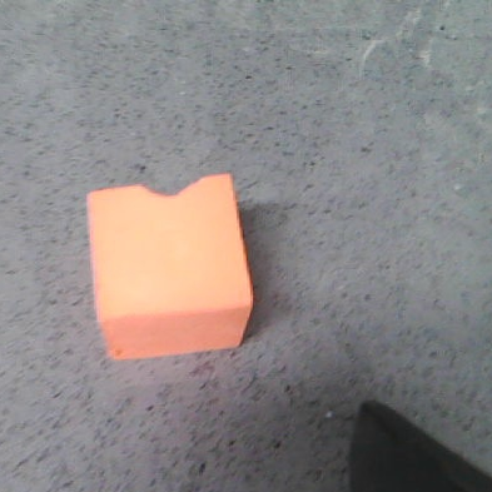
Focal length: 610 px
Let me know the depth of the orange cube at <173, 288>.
23.7 centimetres

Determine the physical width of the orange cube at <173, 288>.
6.0 centimetres

